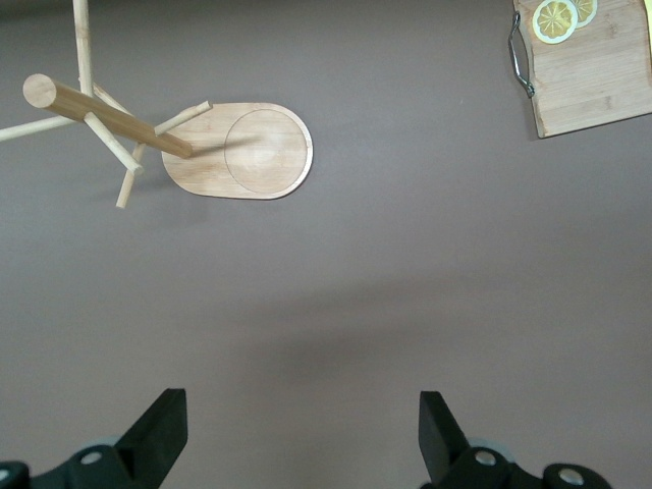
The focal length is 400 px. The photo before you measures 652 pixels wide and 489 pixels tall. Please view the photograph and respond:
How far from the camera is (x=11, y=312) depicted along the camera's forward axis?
1.968ft

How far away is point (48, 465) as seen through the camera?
0.625 metres

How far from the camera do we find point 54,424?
24.34 inches

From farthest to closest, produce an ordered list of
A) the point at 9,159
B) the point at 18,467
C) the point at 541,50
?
the point at 9,159 → the point at 541,50 → the point at 18,467

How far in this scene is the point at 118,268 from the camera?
0.592 m

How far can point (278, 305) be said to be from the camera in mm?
596

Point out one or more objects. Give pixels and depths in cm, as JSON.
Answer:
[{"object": "rack", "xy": [240, 152], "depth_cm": 56.6}]

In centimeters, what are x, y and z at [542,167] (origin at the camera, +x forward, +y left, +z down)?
(57.2, -31.1, -11.9)

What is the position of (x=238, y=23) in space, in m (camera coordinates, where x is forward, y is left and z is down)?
(0.555, 0.128, -0.319)

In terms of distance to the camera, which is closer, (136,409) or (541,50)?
(541,50)

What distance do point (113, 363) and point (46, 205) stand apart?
0.849 feet

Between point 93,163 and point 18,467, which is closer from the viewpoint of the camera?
point 18,467

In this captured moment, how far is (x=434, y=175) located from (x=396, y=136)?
0.261 feet

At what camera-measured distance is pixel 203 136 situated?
56.3 cm

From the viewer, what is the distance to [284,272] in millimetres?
591

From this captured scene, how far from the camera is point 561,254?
58.4 centimetres

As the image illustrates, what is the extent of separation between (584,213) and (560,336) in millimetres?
189

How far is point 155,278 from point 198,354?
132mm
